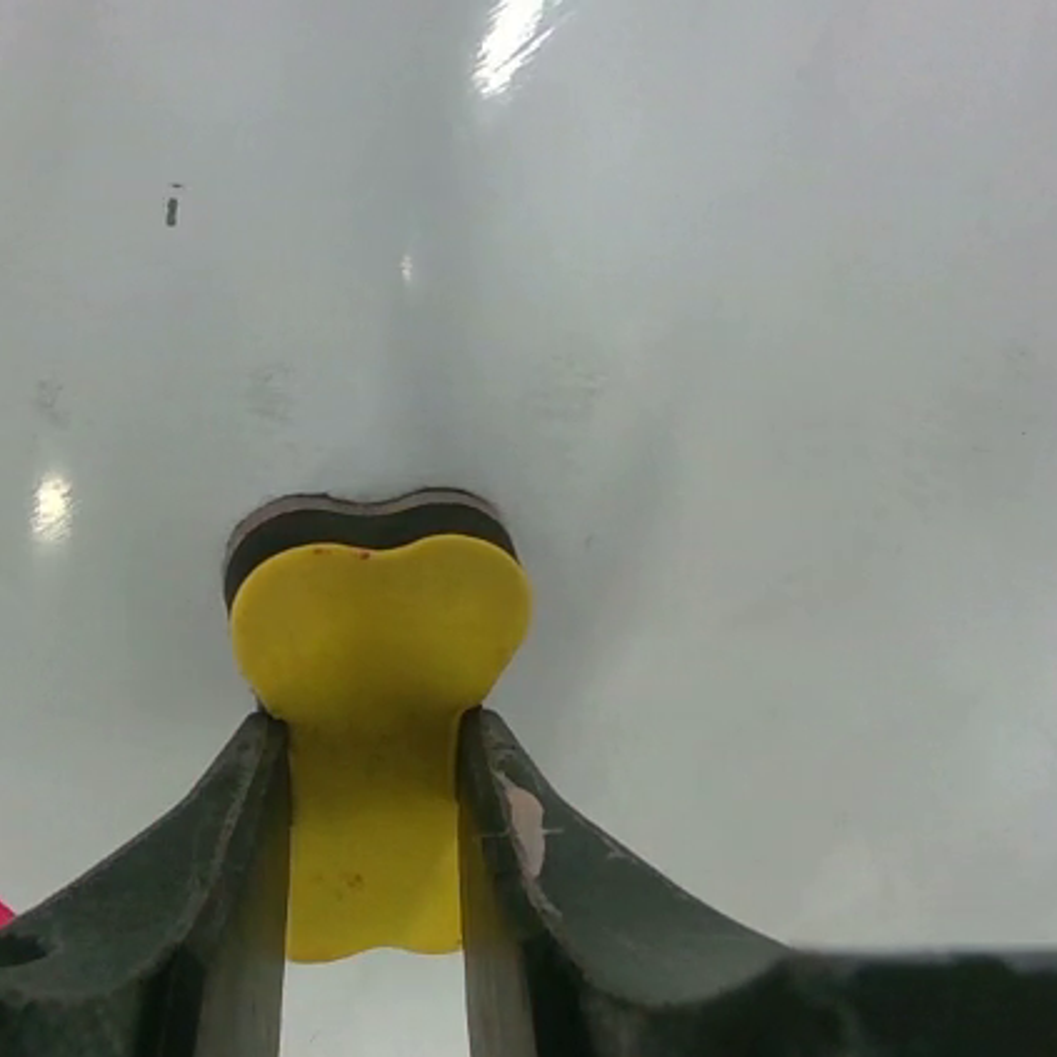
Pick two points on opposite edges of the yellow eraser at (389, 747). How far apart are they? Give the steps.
True size ≈ 6.1 cm
Edge pixels: (371, 504), (405, 950)
Size in the image = √((405 - 371)² + (950 - 504)²) = 447 px
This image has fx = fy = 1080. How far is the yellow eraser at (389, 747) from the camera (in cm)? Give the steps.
Depth = focal length × true size / size in the image = 1080 × 6.1 / 447 = 14.7 cm
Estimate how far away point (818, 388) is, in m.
0.145
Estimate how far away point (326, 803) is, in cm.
14.1
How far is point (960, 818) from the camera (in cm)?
19.1
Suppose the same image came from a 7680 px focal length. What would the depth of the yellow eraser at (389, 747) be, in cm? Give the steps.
Depth = focal length × true size / size in the image = 7680 × 6.1 / 447 = 104.8 cm
